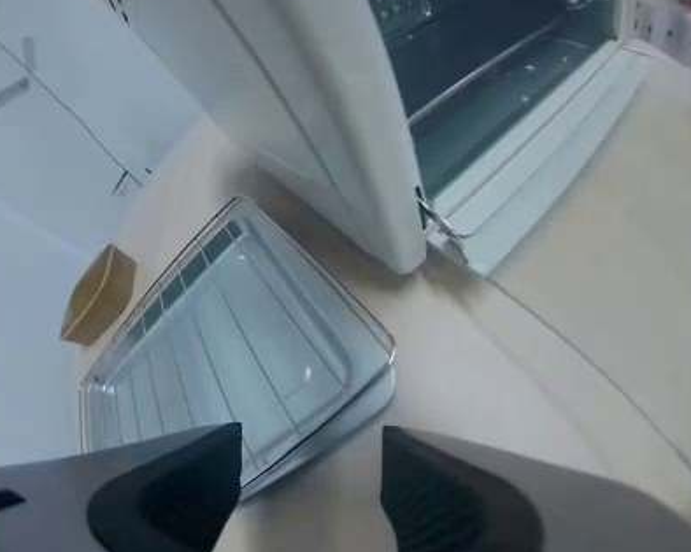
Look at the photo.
The 3D distance between the spot at (92,228) and the tray at (237,344) comes to 53.9 inches.
The camera is separated from the tray at (237,344) by 7.1 inches.
Of the spot at (416,228) and the spot at (514,156), the one with the larger depth is the spot at (514,156).
The distance between the lens and the spot at (125,137) is 42.1 inches.
Of the two, the spot at (367,186) and the spot at (134,139), the farther is the spot at (134,139).
For the spot at (92,228) versus the spot at (442,393), closer to the camera is the spot at (442,393).
From the spot at (125,137) to the spot at (134,139) it is 2.0 inches.
